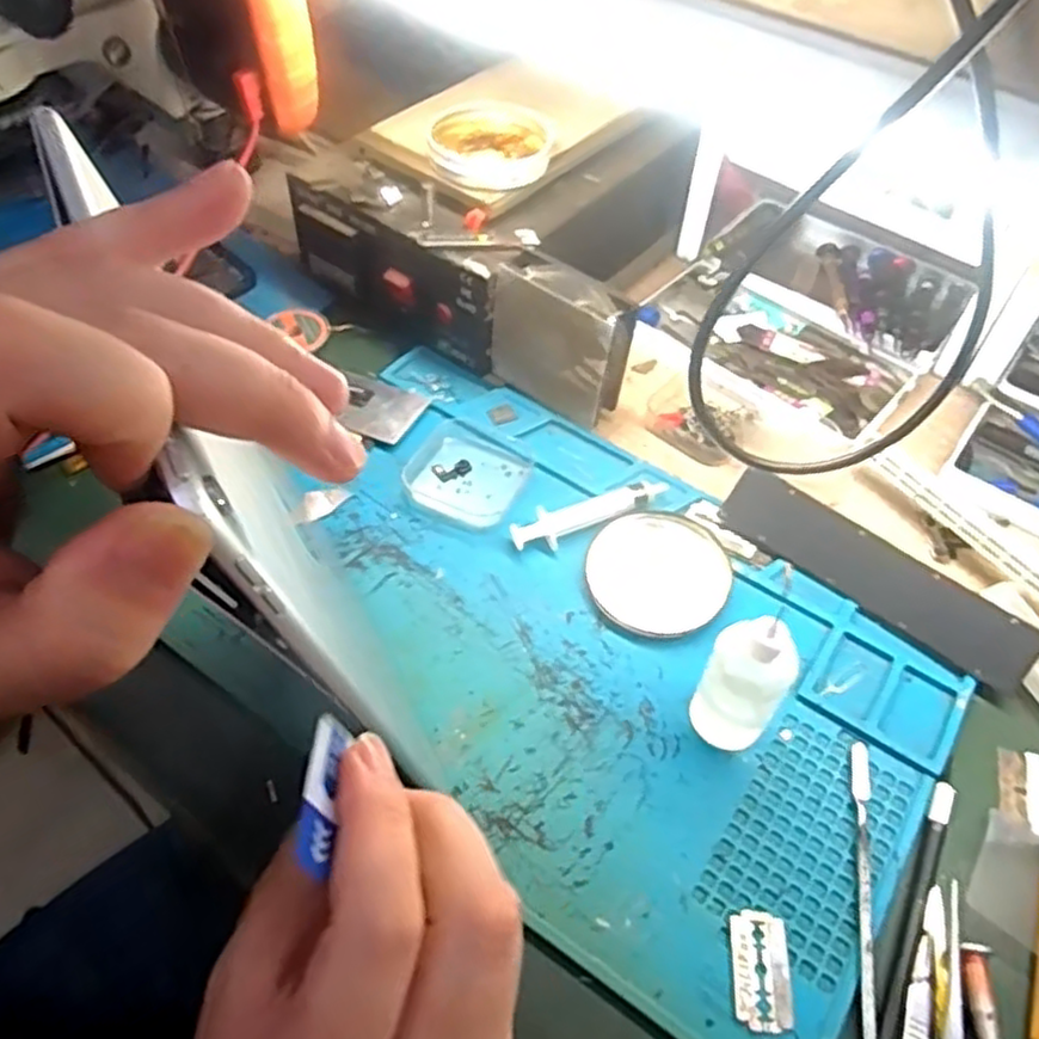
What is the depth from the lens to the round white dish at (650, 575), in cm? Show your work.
Opposite edges: (584, 575), (733, 575)
Actual size parallel to the image plane ~ 8.0 cm
Size in the image = 733 - 584 = 149 px
Focal length ~ 820 px
Distance from the camera = focal length * actual size / size in the image = 820 * 8.0 / 149 = 44.0 cm
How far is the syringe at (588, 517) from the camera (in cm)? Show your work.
Opposite edges: (516, 549), (650, 482)
Actual size parallel to the image plane ~ 8.4 cm
Size in the image = sqrt((650 - 516)**2 + (549 - 482)**2) = 150 px
Distance from the camera = focal length * actual size / size in the image = 820 * 8.4 / 150 = 45.9 cm
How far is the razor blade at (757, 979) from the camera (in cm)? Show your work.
Opposite edges: (757, 910), (765, 1035)
Actual size parallel to the image plane ~ 4.9 cm
Size in the image = sqrt((765 - 757)**2 + (1035 - 910)**2) = 125 px
Distance from the camera = focal length * actual size / size in the image = 820 * 4.9 / 125 = 32.1 cm
